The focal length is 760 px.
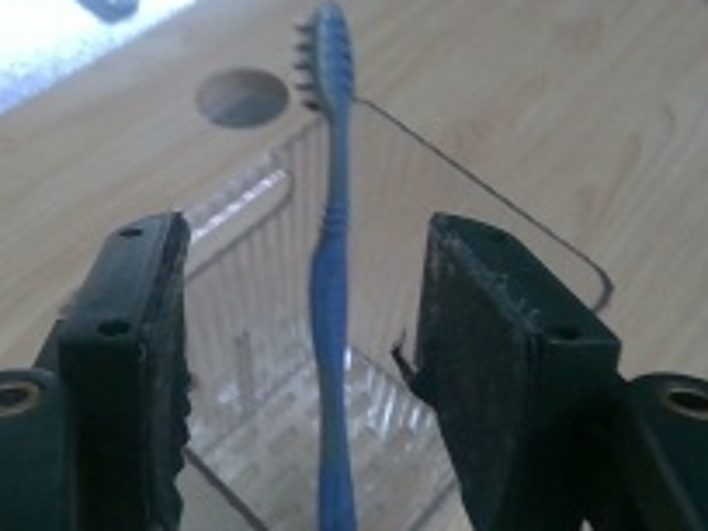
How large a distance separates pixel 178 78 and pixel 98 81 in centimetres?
4.4

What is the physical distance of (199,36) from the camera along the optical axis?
0.427 metres

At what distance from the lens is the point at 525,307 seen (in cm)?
8.3

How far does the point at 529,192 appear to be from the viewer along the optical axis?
367mm

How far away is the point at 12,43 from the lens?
4.539 ft

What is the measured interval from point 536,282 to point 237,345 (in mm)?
168

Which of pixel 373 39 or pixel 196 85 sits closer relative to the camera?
pixel 196 85

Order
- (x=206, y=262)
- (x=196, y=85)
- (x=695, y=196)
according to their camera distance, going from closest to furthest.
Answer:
(x=206, y=262) < (x=695, y=196) < (x=196, y=85)

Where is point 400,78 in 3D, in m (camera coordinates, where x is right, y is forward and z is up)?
(0.023, 0.413, 0.101)

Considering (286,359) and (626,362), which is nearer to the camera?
(286,359)

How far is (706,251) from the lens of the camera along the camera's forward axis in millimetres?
354

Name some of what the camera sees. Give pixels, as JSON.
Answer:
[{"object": "blue toothbrush", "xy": [334, 341]}]

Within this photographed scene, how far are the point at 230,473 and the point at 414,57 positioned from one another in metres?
0.260

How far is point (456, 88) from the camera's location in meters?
0.410

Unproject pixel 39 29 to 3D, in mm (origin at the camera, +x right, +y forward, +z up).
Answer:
(-624, 1415, 471)

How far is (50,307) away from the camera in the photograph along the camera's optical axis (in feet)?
0.998

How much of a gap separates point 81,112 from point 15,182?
5.6cm

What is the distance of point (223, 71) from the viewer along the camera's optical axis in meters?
0.409
